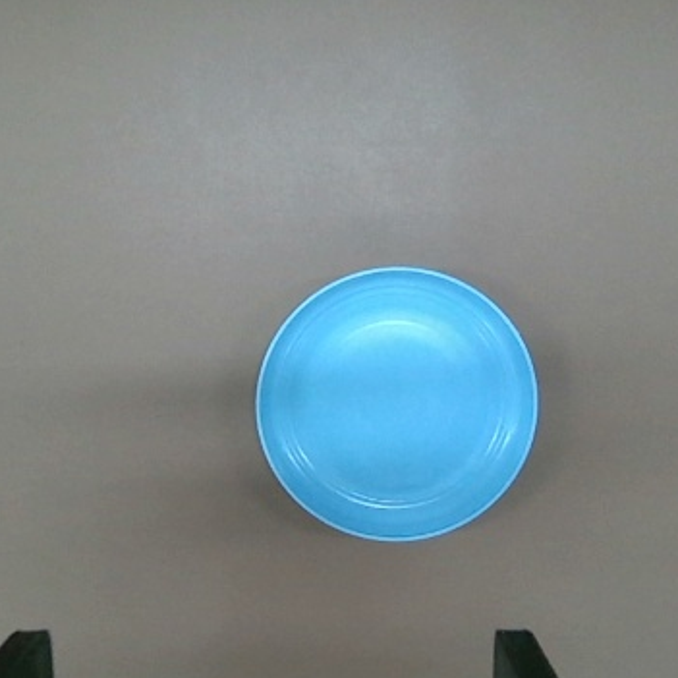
The real width of the blue plate is roughly 19.5 cm.
Measured from the camera, the blue plate is 54.5 cm away.
